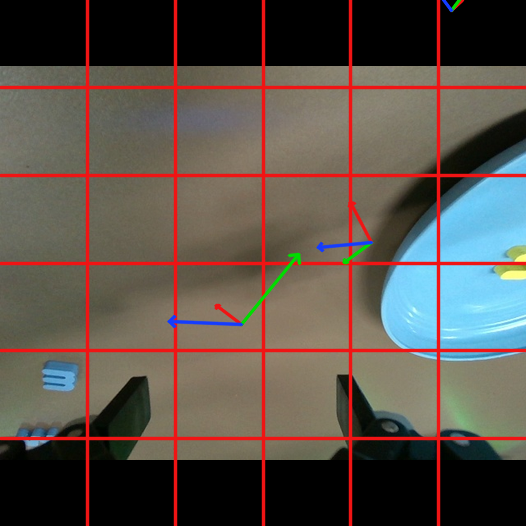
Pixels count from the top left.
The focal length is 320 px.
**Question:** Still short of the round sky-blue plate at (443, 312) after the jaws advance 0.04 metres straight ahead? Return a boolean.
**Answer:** true

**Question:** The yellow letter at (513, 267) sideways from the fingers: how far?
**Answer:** 0.17 metres to the right

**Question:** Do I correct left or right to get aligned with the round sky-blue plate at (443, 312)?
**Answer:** right

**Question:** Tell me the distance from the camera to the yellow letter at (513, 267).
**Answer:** 0.20 metres

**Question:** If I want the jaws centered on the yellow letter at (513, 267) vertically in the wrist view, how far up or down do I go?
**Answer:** 0.05 metres up

